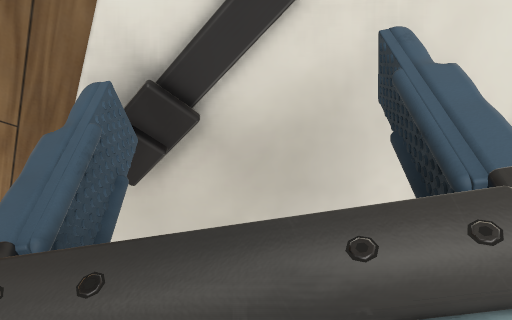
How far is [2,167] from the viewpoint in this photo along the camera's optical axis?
4.046 ft

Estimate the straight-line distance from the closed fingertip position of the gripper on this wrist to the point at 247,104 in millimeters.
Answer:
49

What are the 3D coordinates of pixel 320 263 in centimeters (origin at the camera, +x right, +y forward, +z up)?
(1.0, 6.1, -1.5)

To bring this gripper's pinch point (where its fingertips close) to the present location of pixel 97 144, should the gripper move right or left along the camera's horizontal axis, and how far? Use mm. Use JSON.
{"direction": "left", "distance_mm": 47}

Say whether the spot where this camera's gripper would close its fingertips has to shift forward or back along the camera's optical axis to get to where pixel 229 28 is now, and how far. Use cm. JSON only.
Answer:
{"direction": "forward", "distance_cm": 1.9}

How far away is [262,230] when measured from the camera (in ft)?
0.222

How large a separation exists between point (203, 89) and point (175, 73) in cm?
1.4

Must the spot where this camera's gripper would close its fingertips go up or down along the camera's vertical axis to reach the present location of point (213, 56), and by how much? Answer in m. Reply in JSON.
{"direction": "up", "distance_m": 0.019}

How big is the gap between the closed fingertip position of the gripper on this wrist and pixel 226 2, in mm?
41

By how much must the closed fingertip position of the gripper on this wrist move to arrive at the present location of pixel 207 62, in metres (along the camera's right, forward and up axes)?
(-0.018, 0.028, 0.017)

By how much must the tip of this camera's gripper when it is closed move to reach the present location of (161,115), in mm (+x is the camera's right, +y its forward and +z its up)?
(-40, 37, -6)

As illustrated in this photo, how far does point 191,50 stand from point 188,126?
0.036 meters

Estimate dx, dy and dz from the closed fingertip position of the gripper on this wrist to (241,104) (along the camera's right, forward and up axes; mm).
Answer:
(-4, 49, 1)

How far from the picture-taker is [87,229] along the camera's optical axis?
11.6cm

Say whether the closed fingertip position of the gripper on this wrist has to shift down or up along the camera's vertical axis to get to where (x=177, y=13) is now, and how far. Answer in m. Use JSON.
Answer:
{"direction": "up", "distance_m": 0.035}

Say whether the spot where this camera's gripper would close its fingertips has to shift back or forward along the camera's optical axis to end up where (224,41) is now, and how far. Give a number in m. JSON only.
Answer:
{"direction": "forward", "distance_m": 0.023}

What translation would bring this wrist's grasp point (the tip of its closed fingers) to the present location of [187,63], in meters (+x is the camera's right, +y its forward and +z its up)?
(-0.027, 0.028, 0.016)

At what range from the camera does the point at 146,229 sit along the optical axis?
258 millimetres

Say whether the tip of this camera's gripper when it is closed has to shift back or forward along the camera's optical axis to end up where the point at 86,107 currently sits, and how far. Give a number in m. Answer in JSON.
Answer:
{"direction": "back", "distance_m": 0.018}

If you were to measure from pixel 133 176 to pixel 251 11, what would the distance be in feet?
0.323
